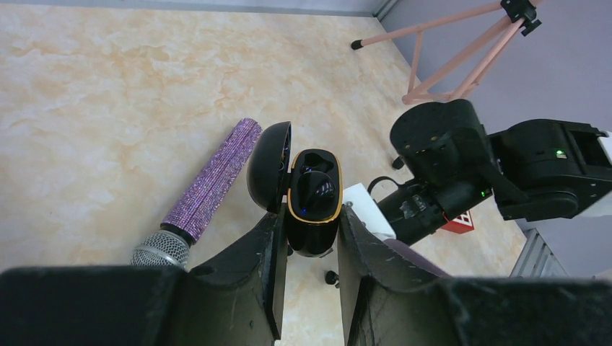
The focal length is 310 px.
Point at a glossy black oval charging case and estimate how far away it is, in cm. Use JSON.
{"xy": [311, 183], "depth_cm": 12.2}
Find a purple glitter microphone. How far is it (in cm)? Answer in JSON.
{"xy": [162, 250], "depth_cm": 28.2}
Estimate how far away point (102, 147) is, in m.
0.339
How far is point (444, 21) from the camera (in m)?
0.570
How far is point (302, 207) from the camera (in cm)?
12.0
